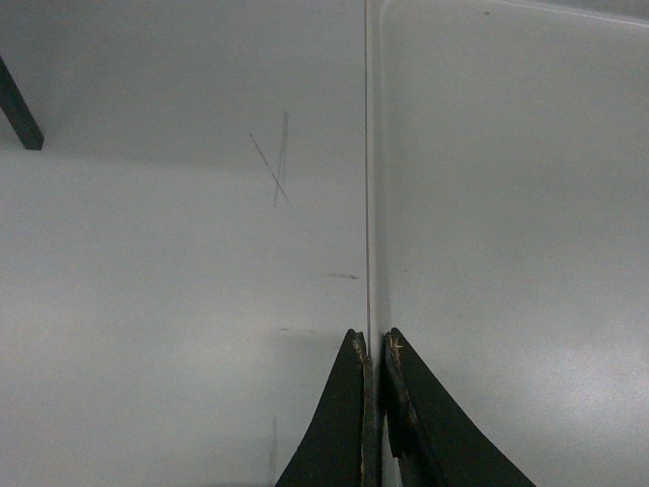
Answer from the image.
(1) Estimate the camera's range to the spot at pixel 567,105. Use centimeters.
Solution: Looks like 15.7 cm.
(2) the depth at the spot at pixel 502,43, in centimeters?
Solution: About 16.5 cm from the camera.
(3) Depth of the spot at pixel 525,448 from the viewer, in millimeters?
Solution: Somewhere near 104 mm.
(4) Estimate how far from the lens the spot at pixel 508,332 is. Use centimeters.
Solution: Around 11.5 cm.
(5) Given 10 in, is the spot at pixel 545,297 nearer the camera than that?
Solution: Yes.
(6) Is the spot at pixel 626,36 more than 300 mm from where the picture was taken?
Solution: No.
